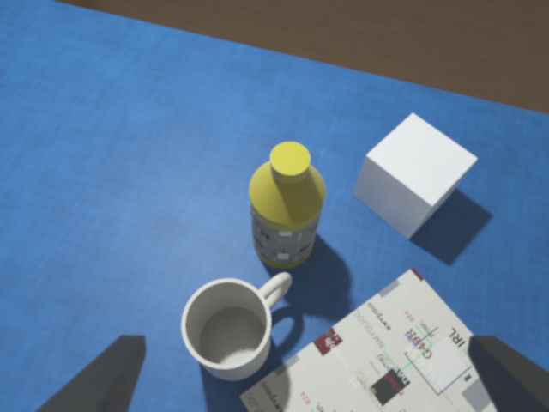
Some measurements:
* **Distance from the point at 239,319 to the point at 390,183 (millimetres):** 197 mm
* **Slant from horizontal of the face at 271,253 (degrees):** 90°
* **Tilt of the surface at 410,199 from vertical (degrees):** 0°
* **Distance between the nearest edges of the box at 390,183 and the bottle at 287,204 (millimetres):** 64 mm
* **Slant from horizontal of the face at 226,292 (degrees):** 90°
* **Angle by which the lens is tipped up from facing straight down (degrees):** 28°
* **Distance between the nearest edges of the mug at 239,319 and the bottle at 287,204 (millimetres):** 23 mm
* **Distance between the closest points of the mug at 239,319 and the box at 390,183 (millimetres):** 132 mm
